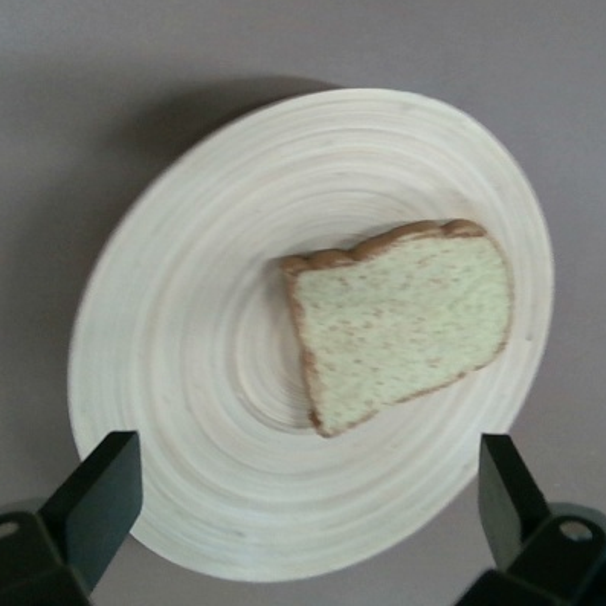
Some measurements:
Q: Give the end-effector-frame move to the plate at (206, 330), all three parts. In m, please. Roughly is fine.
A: The hand-frame displacement from the fingertips to the plate is 0.07 metres left, 0.00 metres up and 0.17 metres forward.
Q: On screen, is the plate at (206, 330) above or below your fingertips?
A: In the photo, the plate at (206, 330) is above the fingertips.
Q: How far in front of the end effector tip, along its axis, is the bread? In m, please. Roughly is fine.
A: The forward offset of the bread from the gripper's fingertips along the tool axis is 0.20 metres.
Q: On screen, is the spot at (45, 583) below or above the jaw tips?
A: In the photo, the spot at (45, 583) is below the jaw tips.
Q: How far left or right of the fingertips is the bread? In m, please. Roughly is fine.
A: The side-to-side move that centers the gripper on the bread is 0.05 metres right.
